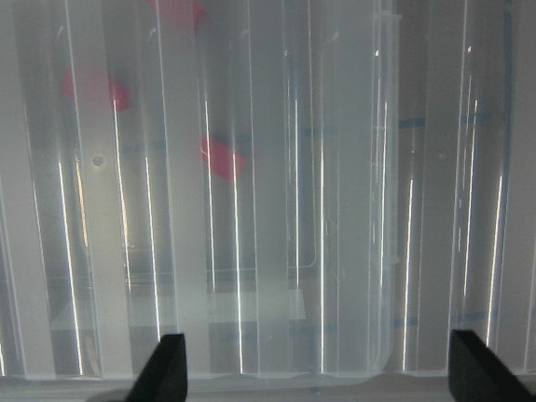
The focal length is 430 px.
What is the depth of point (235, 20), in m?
0.297
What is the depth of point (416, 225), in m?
0.321
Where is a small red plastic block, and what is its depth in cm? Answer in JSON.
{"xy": [218, 155], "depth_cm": 31.3}
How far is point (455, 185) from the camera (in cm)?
31.5
